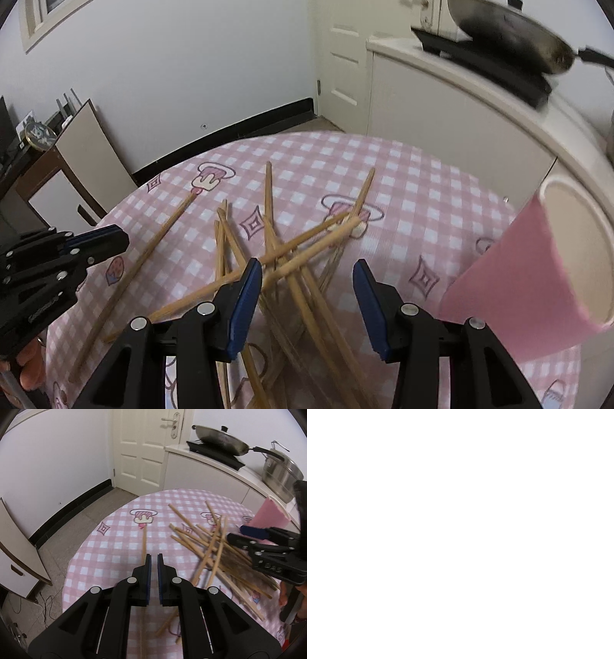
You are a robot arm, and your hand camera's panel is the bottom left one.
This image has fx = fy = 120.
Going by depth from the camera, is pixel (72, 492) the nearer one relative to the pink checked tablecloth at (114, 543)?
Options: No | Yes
No
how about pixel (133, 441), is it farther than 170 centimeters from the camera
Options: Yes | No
No
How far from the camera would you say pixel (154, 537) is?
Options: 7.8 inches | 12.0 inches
7.8 inches
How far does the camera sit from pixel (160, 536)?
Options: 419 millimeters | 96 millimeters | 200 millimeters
200 millimeters
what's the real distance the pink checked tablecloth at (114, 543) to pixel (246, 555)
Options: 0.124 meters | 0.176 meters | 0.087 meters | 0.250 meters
0.250 meters
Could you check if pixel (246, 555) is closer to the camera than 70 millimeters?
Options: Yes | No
No
